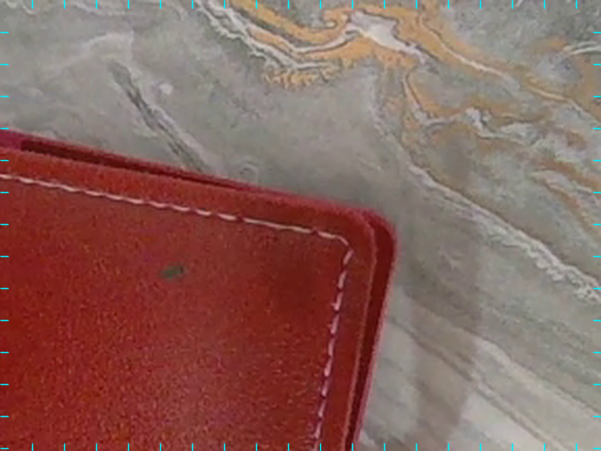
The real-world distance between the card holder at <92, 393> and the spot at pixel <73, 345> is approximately 0.7 centimetres.
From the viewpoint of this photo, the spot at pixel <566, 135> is 10.9 centimetres away.
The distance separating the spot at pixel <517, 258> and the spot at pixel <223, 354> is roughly 4.3 centimetres.
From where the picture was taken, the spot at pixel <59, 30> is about 12.6 centimetres away.
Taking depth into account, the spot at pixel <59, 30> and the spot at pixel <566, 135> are 7.5 centimetres apart.
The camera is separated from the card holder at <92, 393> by 10.8 centimetres.
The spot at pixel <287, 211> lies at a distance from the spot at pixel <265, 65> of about 2.9 centimetres.
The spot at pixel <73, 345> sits 10.8 centimetres from the camera.
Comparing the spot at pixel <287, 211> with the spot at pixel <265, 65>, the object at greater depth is the spot at pixel <265, 65>.
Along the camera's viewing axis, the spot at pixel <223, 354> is 10.2 centimetres out.
